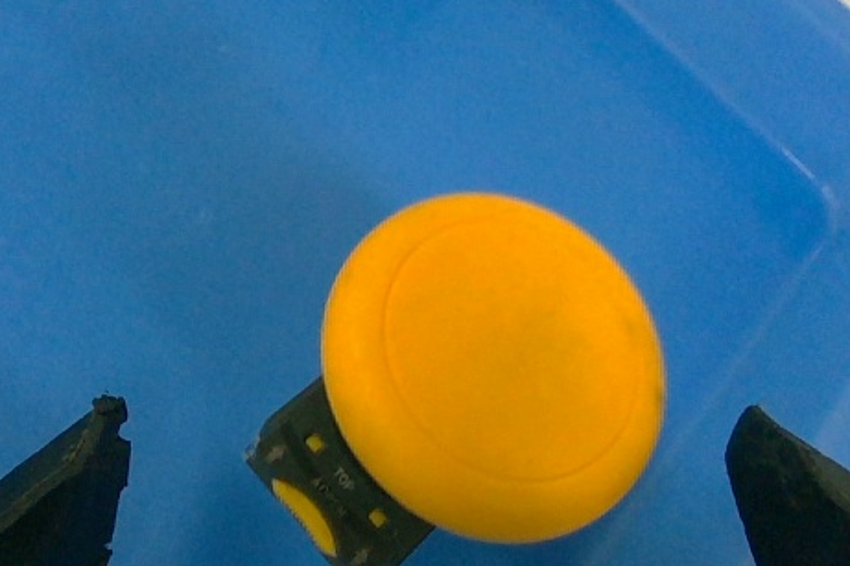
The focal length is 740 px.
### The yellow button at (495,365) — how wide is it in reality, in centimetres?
3.8

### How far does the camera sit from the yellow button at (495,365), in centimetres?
7.6

